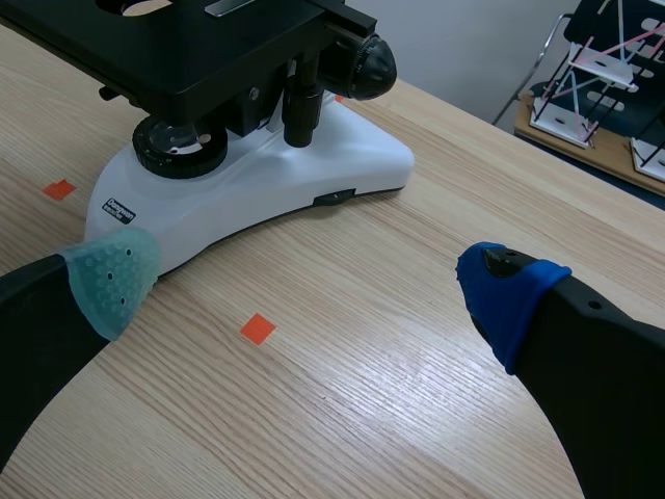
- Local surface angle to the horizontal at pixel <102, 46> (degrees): 2°
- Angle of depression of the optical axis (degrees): 55°
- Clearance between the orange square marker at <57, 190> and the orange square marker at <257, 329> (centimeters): 20 cm
